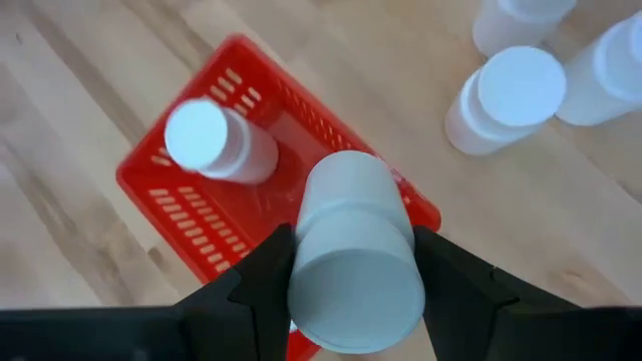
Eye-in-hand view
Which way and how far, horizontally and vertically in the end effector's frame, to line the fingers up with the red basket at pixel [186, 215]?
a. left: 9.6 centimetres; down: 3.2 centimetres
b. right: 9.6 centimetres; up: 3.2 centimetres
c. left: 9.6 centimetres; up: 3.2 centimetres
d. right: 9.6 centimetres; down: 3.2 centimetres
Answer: a
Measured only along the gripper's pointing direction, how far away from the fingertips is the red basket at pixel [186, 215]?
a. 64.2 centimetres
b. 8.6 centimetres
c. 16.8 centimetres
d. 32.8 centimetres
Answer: b
